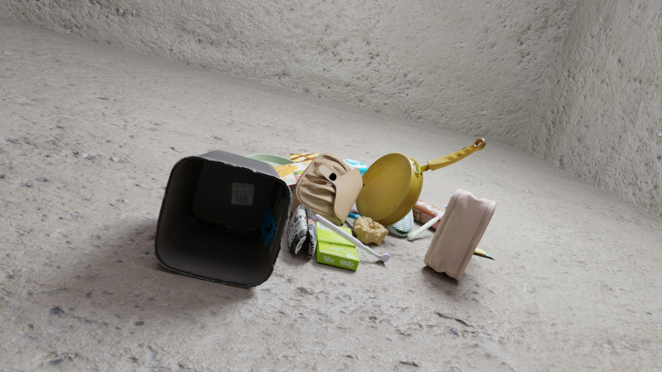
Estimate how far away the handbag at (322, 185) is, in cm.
114.0
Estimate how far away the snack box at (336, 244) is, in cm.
100.9
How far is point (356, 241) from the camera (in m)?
0.986
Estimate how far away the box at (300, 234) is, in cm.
99.1
